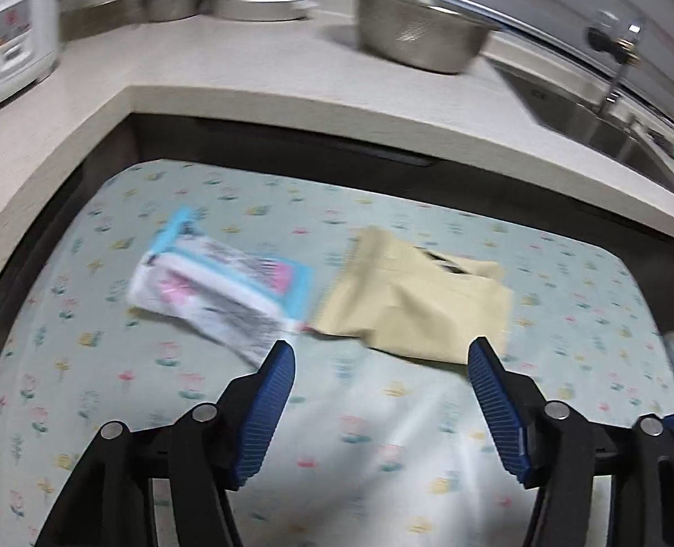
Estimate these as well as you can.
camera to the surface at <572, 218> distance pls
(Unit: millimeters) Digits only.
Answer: 410
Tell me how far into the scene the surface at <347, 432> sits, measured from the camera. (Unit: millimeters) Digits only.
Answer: 203
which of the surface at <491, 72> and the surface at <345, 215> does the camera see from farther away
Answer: surface at <491, 72>
